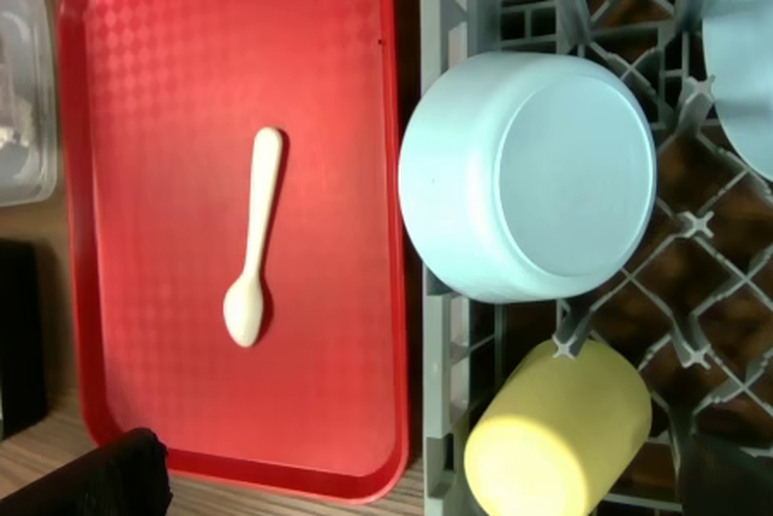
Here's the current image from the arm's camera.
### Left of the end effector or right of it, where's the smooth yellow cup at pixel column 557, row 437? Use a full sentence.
The side of the gripper that the smooth yellow cup at pixel column 557, row 437 is on is the right.

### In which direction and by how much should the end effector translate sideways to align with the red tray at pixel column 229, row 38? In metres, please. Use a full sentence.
To be in line with the red tray at pixel column 229, row 38, the fingertips should slide 0.142 metres to the left.

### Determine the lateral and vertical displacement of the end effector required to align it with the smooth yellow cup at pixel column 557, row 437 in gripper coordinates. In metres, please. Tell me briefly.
You'd move 0.055 metres to the right and 0.091 metres down.

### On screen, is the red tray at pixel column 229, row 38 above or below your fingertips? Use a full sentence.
The red tray at pixel column 229, row 38 appears above the fingertips in the image.

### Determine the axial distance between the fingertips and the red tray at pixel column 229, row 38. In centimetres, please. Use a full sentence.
Looking down the gripper's axis, the fingertips are behind the red tray at pixel column 229, row 38 by 36.0 centimetres.

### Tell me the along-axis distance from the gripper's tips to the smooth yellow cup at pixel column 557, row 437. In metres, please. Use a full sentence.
Only counting the approach direction, the smooth yellow cup at pixel column 557, row 437 is forward of the fingertip plane by 0.103 metres.

